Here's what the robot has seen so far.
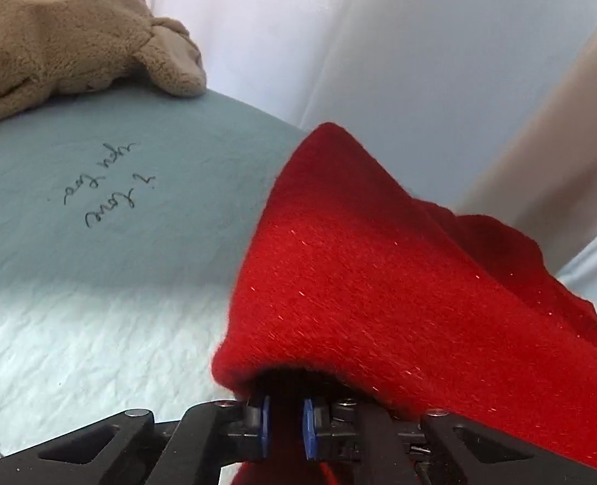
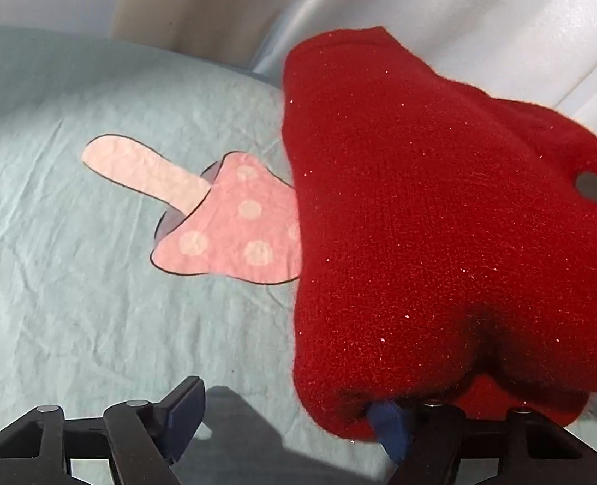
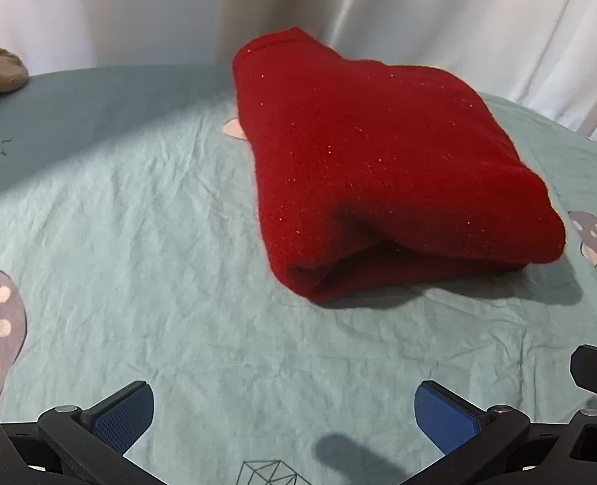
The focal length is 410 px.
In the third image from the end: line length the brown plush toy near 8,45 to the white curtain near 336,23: 0.263 m
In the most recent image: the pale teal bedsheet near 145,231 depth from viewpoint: 0.307 m
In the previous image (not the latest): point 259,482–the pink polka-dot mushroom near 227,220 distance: 0.131 m
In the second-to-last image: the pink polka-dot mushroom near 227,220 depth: 0.216 m
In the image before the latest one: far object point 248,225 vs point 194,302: point 248,225
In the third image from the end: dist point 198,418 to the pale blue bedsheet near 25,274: 0.136 m
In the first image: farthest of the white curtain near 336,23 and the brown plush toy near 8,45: the white curtain
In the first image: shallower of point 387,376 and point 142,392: point 387,376
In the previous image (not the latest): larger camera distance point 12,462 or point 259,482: point 259,482
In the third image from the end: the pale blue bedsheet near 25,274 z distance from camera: 0.166 m
